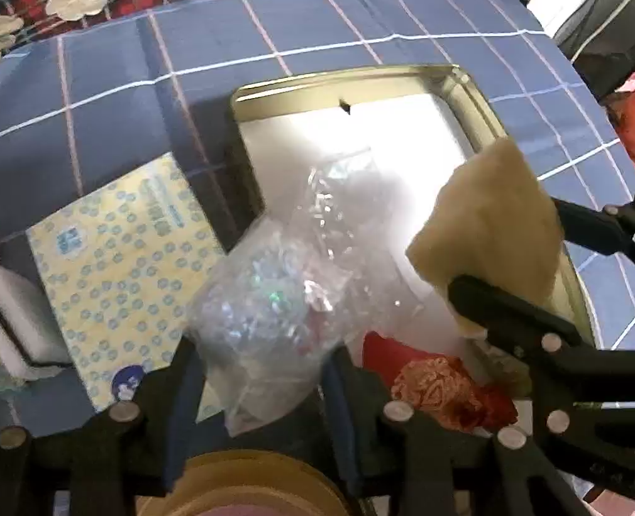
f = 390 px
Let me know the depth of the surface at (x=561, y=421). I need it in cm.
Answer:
8.4 cm
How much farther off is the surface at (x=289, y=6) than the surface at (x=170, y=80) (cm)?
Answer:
5.6 cm
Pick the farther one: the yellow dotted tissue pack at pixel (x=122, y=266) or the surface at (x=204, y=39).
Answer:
the surface at (x=204, y=39)
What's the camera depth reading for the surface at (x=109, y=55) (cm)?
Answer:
25.6 cm
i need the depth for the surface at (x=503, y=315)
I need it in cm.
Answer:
12.5 cm
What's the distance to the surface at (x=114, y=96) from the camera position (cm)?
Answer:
24.7 cm
